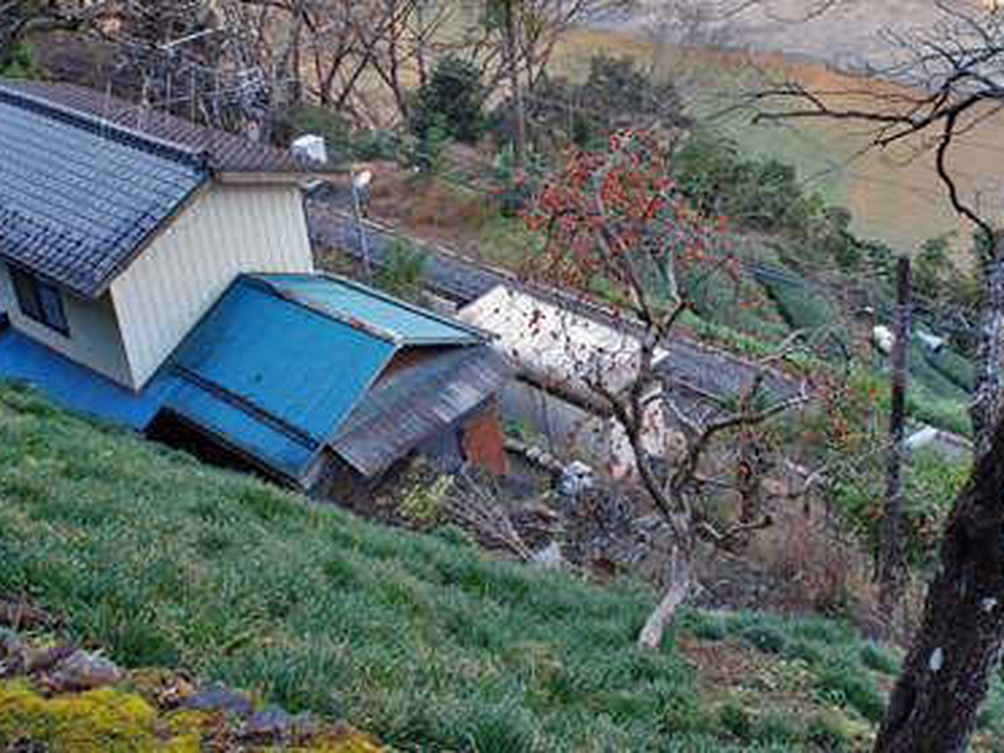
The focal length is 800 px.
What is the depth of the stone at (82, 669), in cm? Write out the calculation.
Opposite edges: (57, 662), (120, 677)
Actual span ≈ 26.5 cm
Span in pixels = √((120 - 57)² + (677 - 662)²) = 65 px
Distance from the camera = focal length × actual span / span in pixels = 800 × 26.5 / 65 = 326.2 cm
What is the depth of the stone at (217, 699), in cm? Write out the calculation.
Opposite edges: (188, 694), (249, 707)
Actual span ≈ 25.3 cm
Span in pixels = √((249 - 188)² + (707 - 694)²) = 62 px
Distance from the camera = focal length × actual span / span in pixels = 800 × 25.3 / 62 = 326.5 cm
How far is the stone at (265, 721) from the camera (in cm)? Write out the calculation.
Opposite edges: (241, 725), (290, 722)
Actual span ≈ 19.5 cm
Span in pixels = √((290 - 241)² + (725 - 722)²) = 49 px
Distance from the camera = focal length × actual span / span in pixels = 800 × 19.5 / 49 = 318.4 cm
